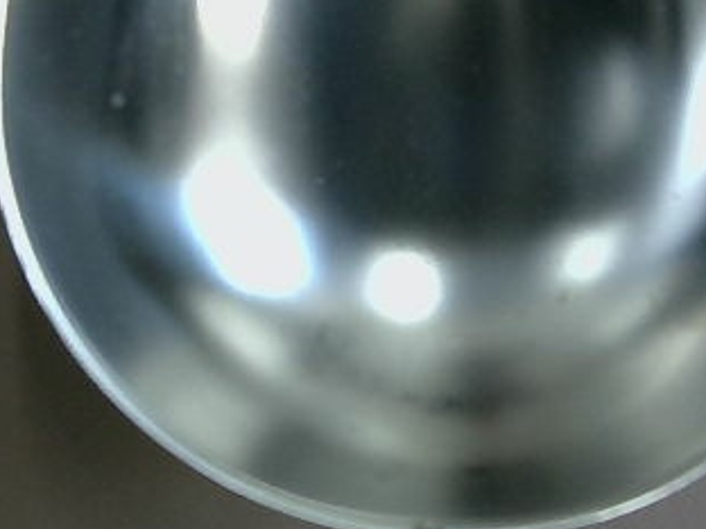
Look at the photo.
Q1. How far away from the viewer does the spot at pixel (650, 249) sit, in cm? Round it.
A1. 14cm.

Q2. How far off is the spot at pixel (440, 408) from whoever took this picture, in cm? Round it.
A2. 13cm.

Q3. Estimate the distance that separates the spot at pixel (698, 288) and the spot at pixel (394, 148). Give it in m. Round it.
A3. 0.04m.

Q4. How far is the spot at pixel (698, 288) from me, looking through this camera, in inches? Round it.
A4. 5in.

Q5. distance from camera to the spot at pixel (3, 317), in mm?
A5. 152mm.

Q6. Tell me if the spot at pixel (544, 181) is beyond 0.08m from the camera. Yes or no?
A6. Yes.

